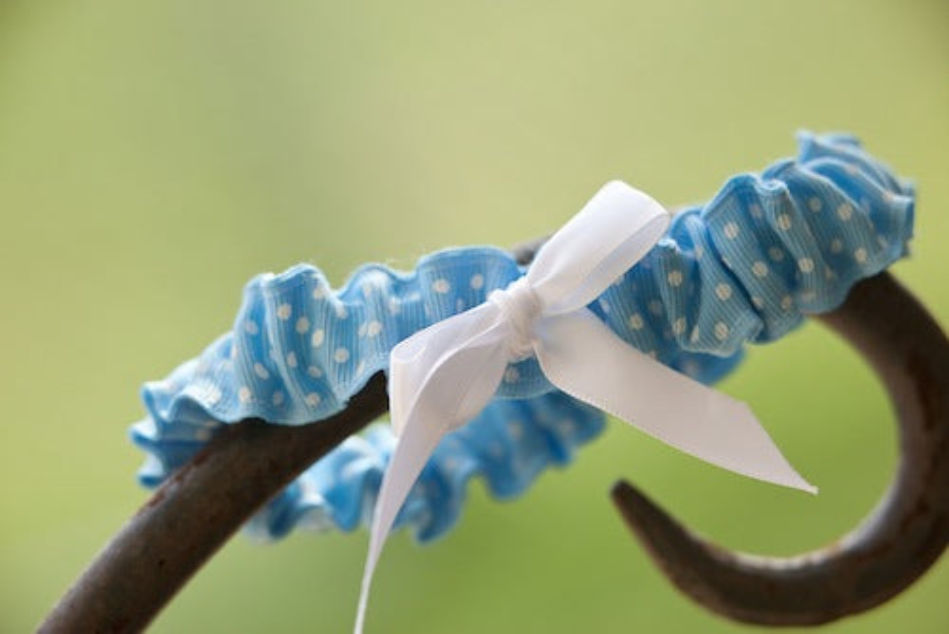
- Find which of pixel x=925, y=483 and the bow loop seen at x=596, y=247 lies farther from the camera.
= pixel x=925, y=483
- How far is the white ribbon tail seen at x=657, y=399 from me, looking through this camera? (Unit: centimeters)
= 25.6
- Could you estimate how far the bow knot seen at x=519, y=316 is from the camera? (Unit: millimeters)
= 253
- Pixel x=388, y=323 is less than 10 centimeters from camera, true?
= No.
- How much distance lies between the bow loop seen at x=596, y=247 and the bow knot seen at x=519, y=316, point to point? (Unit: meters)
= 0.016
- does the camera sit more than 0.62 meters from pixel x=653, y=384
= No.
